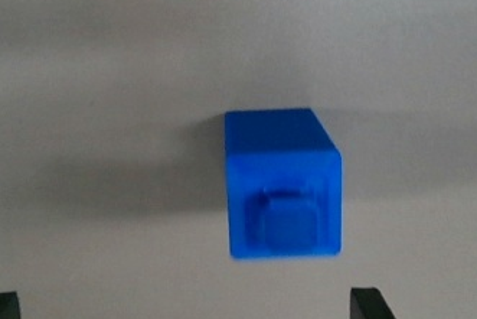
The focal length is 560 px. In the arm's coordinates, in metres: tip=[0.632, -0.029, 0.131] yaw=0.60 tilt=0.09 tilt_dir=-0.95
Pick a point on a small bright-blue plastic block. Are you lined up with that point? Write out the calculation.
Small bright-blue plastic block: at (281, 155)
Spot straight below the gripper: (207, 141)
Error right in the picture ≈ 0.032 m
Error up in the picture ≈ 0.015 m, ignoring height (the point only appears below the landing spot because of the viewpoint)
Picture right, in the arm's axes = (cos(yaw), sin(yaw)) = (cos(0.60), sin(0.60)) = (0.825, 0.565)
Picture up, in the arm's axes = (-sin(yaw), cos(yaw)) = (-0.565, 0.825)
Move = error right * picture right + error up * picture up = 0.032 * (0.825, 0.565) + 0.015 * (-0.565, 0.825) = (0.018, 0.030) m
Goal = tip + move = (0.632, -0.029) + (0.018, 0.030) = (0.650, 0.001) m
Distance to move = sqrt(0.018^2 + 0.030^2) = 0.035 m
Lined up (within 0.02 m)? 0.035 >= 0.02, so no
